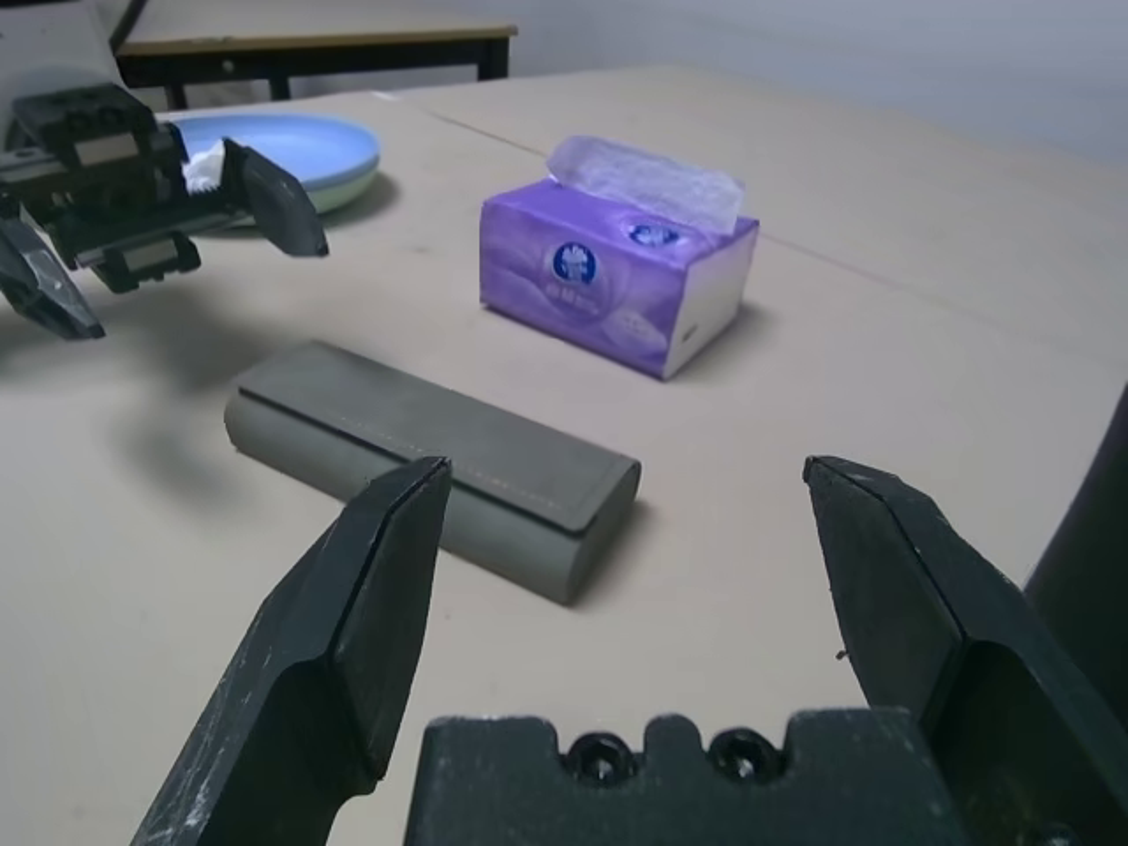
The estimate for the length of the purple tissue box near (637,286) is 140 millimetres.
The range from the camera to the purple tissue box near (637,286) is 325 millimetres.
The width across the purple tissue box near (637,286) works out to 73 millimetres.
